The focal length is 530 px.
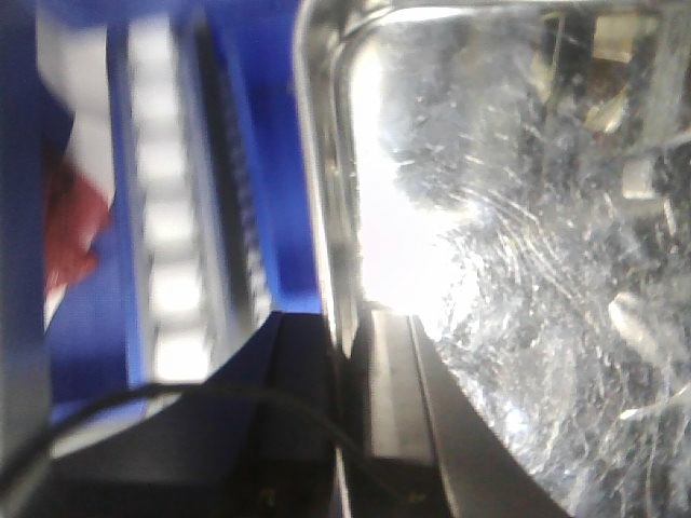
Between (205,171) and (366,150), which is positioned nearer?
(366,150)

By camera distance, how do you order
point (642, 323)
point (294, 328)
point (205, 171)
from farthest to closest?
point (205, 171) → point (642, 323) → point (294, 328)

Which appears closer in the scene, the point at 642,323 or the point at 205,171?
the point at 642,323

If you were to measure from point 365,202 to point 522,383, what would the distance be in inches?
2.52

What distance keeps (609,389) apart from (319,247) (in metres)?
0.091

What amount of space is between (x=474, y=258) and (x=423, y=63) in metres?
0.053

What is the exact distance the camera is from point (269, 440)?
72mm

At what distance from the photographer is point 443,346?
141mm

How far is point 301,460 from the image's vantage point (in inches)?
2.80

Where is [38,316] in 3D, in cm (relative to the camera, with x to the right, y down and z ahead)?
(-13.5, 3.8, 24.8)

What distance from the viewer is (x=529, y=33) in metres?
0.141

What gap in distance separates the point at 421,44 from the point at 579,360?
0.094 m

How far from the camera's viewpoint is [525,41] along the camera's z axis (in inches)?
5.55

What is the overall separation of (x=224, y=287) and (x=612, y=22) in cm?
22.9

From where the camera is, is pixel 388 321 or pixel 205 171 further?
pixel 205 171

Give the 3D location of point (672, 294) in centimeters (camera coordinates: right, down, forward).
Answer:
(9.5, 1.7, 15.1)

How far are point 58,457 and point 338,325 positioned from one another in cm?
6.2

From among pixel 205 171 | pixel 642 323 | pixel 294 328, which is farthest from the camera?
pixel 205 171

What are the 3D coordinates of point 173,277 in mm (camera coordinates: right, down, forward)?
(-86, 23, 290)

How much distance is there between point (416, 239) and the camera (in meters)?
0.138

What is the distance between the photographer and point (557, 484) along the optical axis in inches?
5.71

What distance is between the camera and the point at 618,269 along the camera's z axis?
0.487 ft

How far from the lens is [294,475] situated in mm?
71
